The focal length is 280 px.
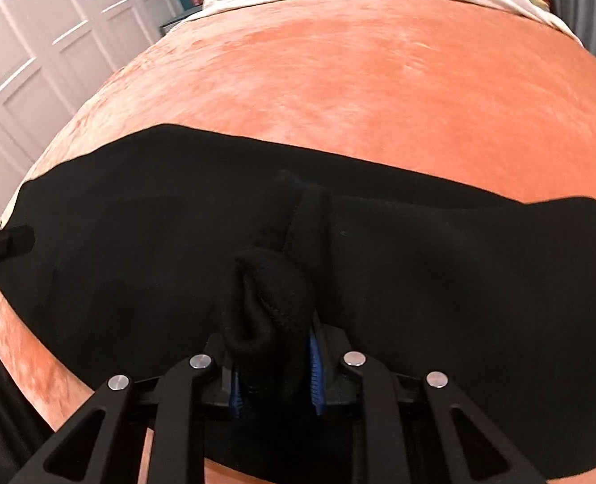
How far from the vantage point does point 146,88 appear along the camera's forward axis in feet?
1.476

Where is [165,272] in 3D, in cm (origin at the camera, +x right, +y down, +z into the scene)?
(-8.4, 2.0, 15.9)

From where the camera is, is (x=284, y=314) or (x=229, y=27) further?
(x=229, y=27)

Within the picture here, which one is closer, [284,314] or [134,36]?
[284,314]

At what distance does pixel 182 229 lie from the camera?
17.5 cm

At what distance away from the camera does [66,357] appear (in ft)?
0.449

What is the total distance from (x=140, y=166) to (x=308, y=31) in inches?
16.91

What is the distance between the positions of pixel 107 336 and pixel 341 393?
0.157 m

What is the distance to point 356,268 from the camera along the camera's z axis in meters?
0.136

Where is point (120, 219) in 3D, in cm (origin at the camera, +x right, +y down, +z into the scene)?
(-14.7, -1.8, 19.3)

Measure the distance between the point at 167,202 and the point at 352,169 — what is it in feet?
0.457

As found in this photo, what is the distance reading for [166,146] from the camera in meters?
0.228

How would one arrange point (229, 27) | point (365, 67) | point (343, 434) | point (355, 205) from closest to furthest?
point (343, 434), point (355, 205), point (365, 67), point (229, 27)

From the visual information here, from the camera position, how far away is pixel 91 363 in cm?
13.3

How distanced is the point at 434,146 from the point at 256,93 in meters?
0.219

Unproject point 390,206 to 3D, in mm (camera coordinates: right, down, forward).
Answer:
(54, -21, 151)

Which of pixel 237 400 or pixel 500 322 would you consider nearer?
pixel 237 400

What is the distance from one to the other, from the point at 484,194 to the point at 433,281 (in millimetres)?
82

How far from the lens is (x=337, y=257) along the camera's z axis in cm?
14.0

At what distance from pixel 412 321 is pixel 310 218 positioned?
0.076 metres

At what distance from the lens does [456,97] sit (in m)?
0.221

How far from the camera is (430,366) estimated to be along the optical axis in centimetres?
10.5

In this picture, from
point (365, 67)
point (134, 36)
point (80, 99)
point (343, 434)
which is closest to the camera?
point (343, 434)
